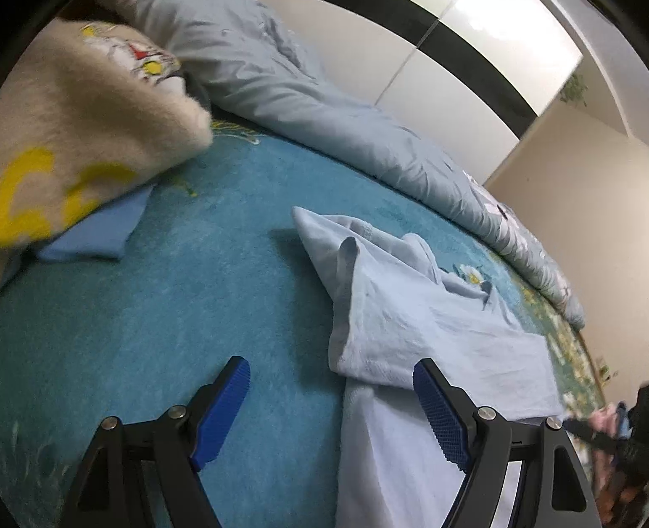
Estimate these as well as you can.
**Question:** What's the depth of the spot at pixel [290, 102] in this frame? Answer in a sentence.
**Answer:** In camera coordinates, the spot at pixel [290, 102] has a depth of 0.328 meters.

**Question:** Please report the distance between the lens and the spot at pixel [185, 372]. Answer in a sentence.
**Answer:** Looking through the camera, the spot at pixel [185, 372] is about 0.099 meters away.

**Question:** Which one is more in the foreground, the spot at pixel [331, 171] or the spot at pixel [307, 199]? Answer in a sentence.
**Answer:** Of the spot at pixel [331, 171] and the spot at pixel [307, 199], nearest the camera position is the spot at pixel [307, 199].

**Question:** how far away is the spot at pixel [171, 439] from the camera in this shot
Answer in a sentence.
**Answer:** The spot at pixel [171, 439] has a depth from the camera of 0.052 meters.

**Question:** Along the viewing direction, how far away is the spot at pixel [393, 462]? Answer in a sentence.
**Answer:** The z-distance from the camera to the spot at pixel [393, 462] is 0.103 meters.

